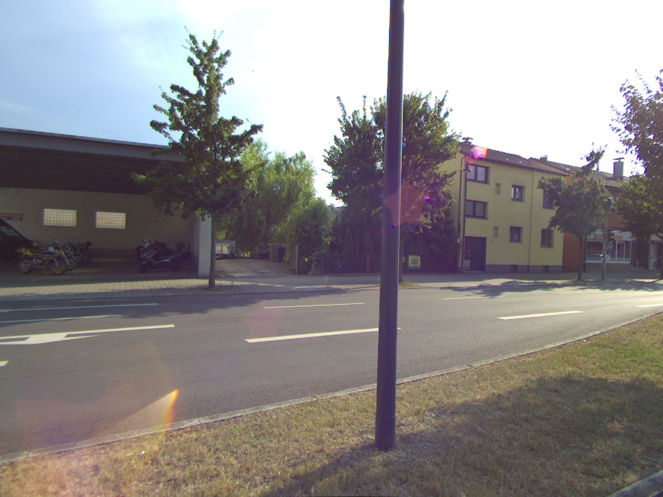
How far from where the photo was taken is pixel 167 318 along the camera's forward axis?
8294mm

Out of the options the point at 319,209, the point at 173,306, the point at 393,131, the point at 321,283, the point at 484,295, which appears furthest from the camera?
the point at 319,209

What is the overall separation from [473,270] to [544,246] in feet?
27.2

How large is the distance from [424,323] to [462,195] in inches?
726

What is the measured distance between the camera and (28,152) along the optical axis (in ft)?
60.0

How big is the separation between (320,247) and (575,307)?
1254cm

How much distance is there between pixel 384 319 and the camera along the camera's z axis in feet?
27.4

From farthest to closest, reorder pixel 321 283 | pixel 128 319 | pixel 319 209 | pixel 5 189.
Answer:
pixel 5 189
pixel 319 209
pixel 321 283
pixel 128 319

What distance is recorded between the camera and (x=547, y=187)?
77.2 ft

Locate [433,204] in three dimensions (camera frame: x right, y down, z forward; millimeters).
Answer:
(4741, -1972, 18701)

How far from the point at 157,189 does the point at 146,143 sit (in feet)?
12.7

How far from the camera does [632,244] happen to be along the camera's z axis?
36652mm

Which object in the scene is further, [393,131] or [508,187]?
[508,187]

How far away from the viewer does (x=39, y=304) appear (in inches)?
398

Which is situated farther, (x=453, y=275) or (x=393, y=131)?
(x=453, y=275)

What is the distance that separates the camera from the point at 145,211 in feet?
112

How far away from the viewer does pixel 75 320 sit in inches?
315

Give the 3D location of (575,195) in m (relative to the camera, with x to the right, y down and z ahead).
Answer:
(13.73, -2.87, 22.15)

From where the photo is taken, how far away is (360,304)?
10.9 metres

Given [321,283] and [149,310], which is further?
[321,283]

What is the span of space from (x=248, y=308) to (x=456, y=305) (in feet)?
17.7

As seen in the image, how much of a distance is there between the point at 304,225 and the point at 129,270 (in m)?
9.29

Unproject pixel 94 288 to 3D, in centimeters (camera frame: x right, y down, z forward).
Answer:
(-724, 118, 1297)
